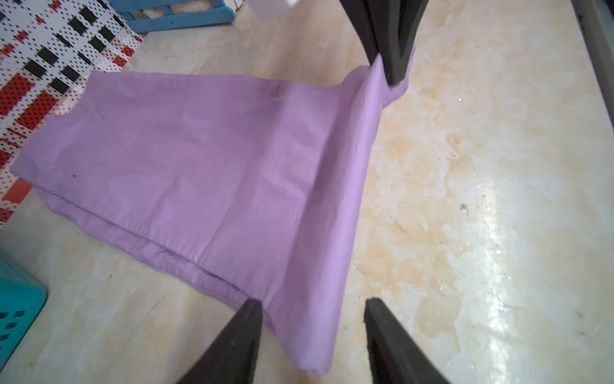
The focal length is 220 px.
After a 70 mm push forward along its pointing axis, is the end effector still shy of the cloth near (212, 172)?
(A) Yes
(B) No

A

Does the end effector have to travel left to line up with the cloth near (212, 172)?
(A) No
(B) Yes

B

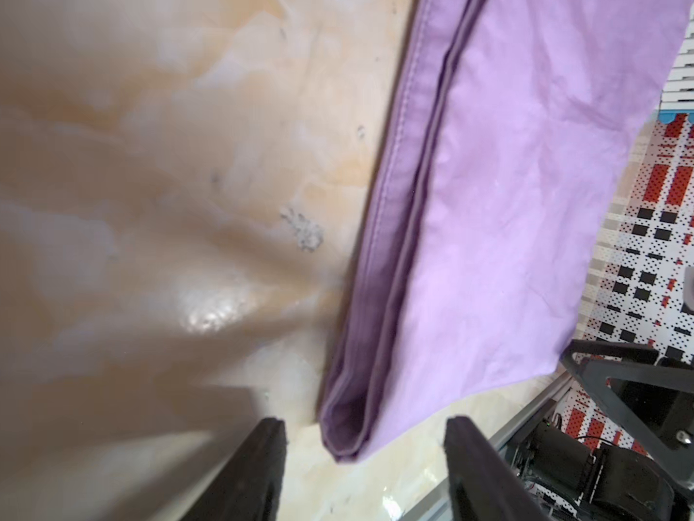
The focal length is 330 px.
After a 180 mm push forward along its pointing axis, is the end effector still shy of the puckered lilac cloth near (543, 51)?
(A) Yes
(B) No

B

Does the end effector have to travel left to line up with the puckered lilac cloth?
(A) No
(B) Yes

A

